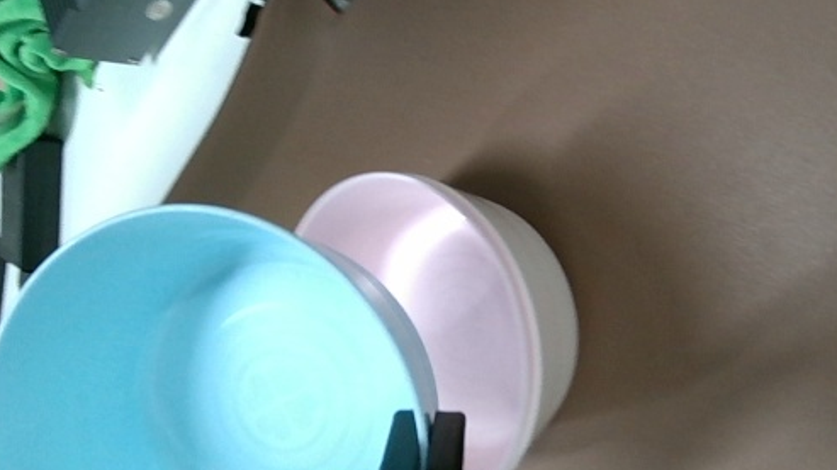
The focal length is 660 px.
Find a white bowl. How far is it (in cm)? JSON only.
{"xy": [474, 277], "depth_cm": 26.8}
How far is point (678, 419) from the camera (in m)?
0.23
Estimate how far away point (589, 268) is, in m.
0.24
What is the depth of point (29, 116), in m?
0.52
